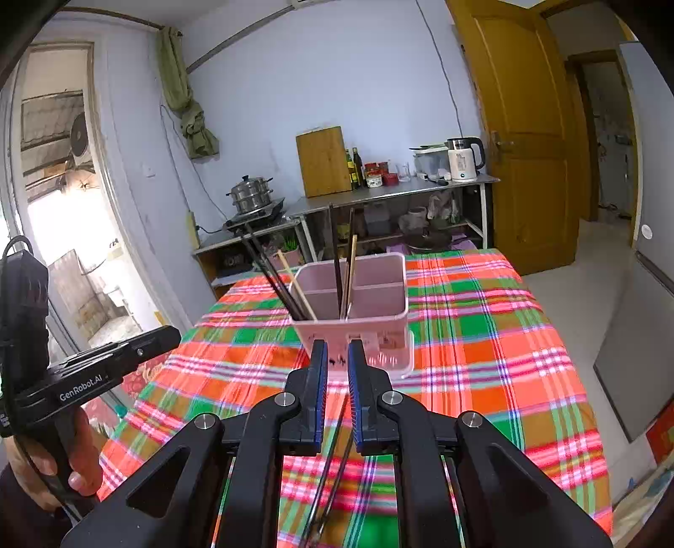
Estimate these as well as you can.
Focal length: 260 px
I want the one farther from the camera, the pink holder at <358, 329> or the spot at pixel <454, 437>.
My answer is the pink holder at <358, 329>.
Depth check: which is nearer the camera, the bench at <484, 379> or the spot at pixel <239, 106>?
The bench at <484, 379>.
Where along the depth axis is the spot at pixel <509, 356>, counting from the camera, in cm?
About 29.1 centimeters from the camera.
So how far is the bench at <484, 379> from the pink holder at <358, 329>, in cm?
18.1 centimeters
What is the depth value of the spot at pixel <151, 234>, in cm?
I'd estimate 114.9 centimeters.
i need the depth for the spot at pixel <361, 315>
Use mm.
It's 344 millimeters away.
